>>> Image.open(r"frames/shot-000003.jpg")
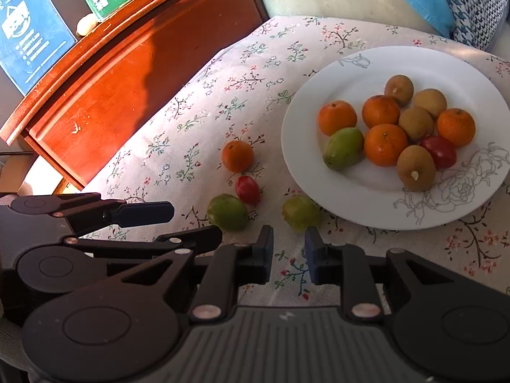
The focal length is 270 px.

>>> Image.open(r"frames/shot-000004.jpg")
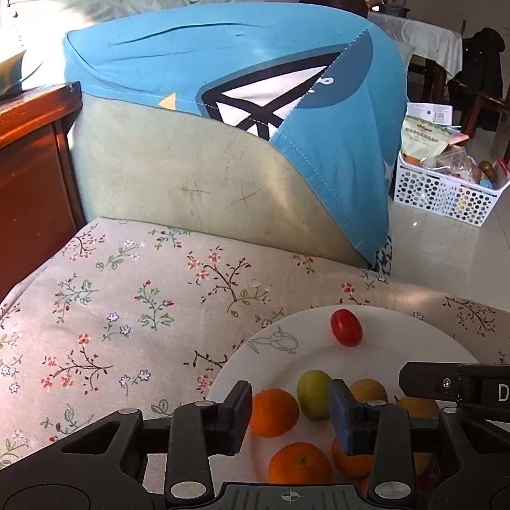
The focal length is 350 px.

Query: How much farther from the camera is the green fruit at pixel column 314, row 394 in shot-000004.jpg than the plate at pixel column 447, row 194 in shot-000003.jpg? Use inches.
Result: 1.6
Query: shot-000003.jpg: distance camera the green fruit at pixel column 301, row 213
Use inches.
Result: 7.3
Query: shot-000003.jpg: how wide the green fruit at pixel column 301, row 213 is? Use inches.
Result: 1.1
